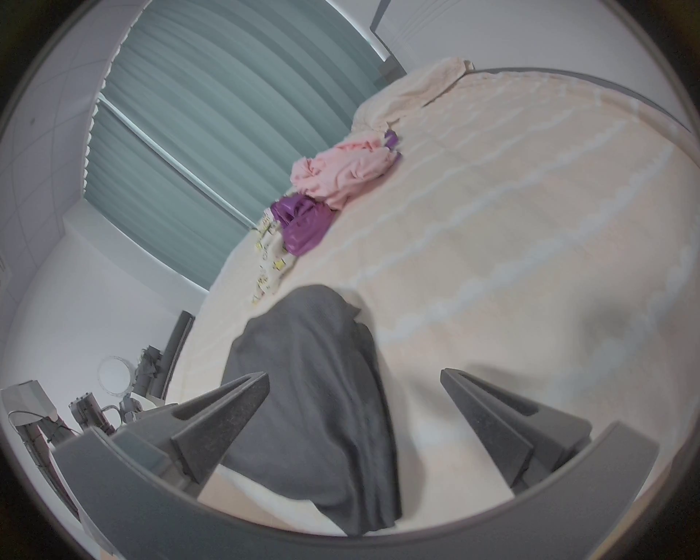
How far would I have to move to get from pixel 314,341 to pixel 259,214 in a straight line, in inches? Roughly 74.1 inches
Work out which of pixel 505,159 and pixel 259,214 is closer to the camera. Pixel 505,159
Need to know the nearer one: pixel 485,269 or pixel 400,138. Pixel 485,269
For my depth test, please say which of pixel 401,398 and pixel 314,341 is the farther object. Pixel 314,341
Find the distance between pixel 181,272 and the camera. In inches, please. Roughly 84.6 inches
